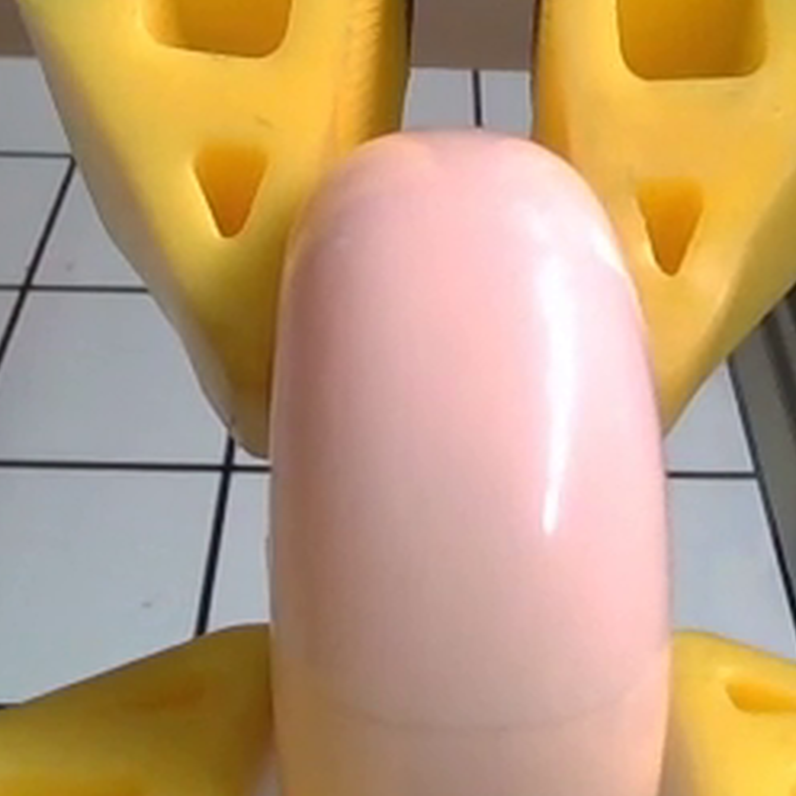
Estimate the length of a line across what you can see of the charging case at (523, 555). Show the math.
Physical span ≈ 2.1 cm
Edges: (271, 555), (666, 555)
Apparent span = 666 − 271 = 395 px
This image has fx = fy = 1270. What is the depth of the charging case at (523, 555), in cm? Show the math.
Depth = focal length × physical span ÷ apparent span = 1270 × 2.1 ÷ 395 = 6.8 cm
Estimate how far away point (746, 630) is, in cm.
42.3
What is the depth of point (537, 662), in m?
0.063
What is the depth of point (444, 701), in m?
0.062
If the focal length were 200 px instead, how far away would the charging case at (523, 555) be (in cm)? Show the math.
Depth = focal length × physical span ÷ apparent span = 200 × 2.1 ÷ 395 = 1.1 cm
